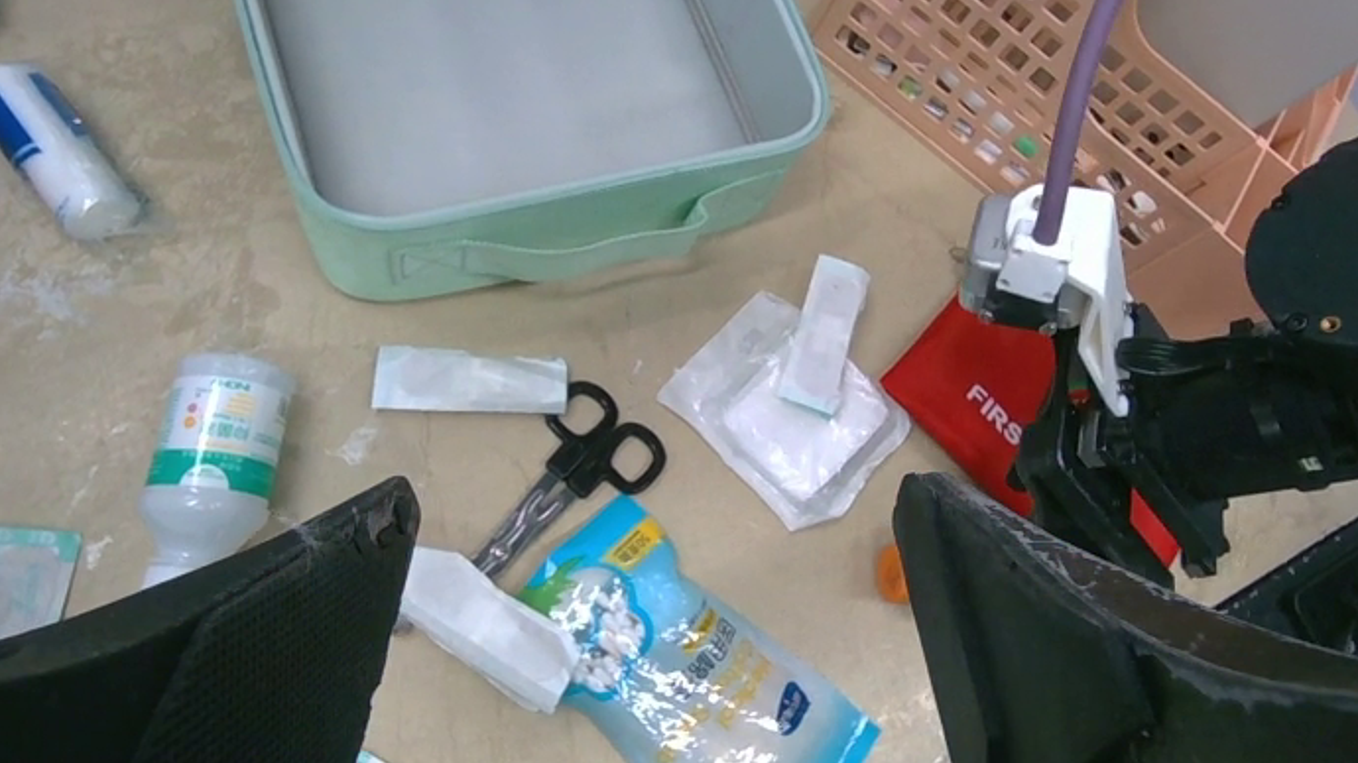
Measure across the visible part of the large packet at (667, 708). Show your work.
Physical size ≈ 7.7 cm
Edge pixels: (624, 755), (746, 624)
Apparent size = √((746 − 624)² + (755 − 624)²) = 179 px
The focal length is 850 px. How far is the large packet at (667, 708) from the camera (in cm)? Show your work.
Depth = focal length × physical size ÷ apparent size = 850 × 7.7 ÷ 179 = 36.6 cm
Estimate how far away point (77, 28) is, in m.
0.409
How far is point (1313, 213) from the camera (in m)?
0.220
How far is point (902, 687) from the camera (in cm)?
41.7
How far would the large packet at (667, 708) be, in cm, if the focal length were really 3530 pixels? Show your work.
Depth = focal length × physical size ÷ apparent size = 3530 × 7.7 ÷ 179 = 151.8 cm
